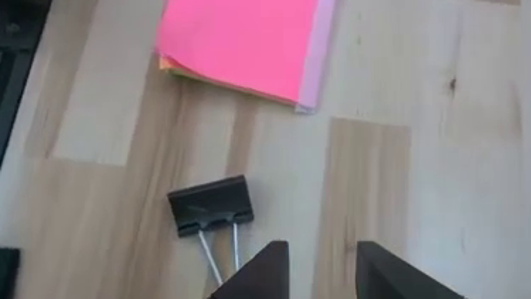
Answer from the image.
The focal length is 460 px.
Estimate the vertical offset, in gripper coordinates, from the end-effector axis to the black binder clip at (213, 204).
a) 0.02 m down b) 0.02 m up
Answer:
a)
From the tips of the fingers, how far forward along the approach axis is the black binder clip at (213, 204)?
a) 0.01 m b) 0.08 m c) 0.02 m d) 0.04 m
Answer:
b)
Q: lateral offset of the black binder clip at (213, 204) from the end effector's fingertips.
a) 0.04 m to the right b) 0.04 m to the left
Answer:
b)
